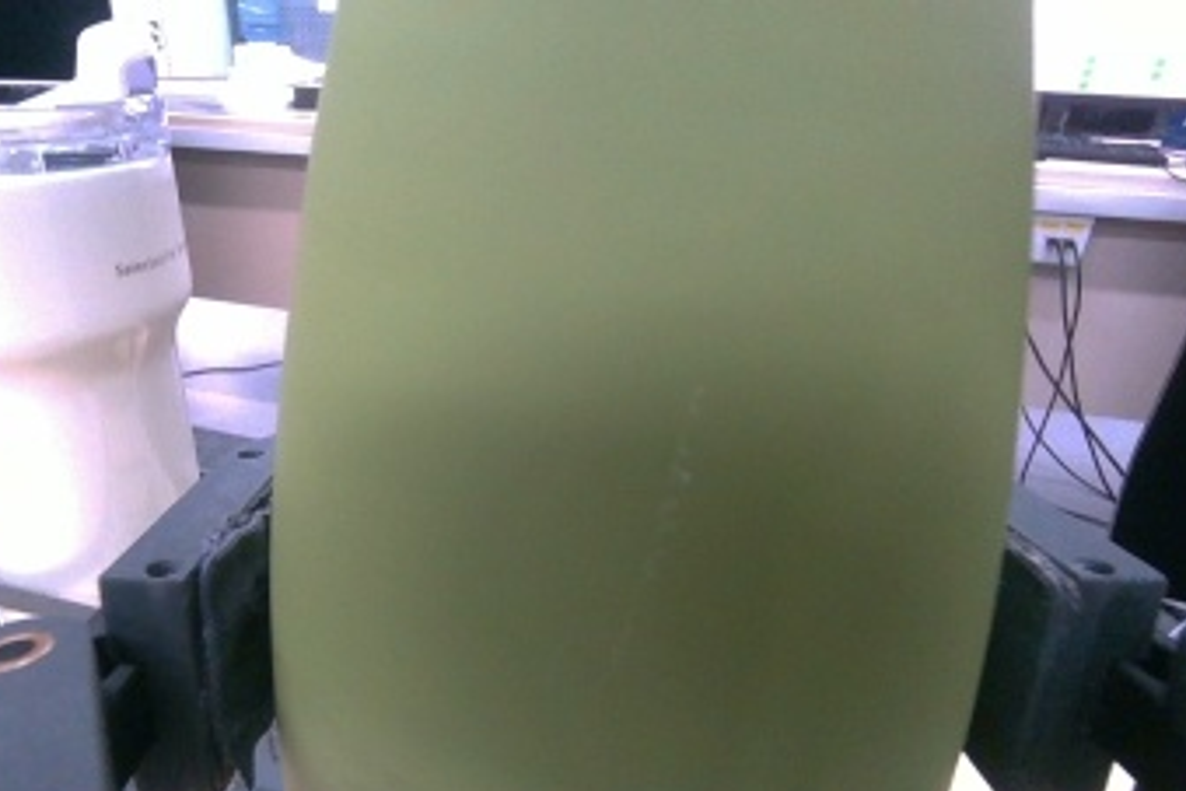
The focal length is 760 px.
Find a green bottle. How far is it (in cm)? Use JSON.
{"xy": [655, 404], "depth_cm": 5.3}
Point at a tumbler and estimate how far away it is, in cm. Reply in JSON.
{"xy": [43, 330], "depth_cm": 21.7}
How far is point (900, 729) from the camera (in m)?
0.062
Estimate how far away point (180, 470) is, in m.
0.274
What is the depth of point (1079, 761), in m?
0.074
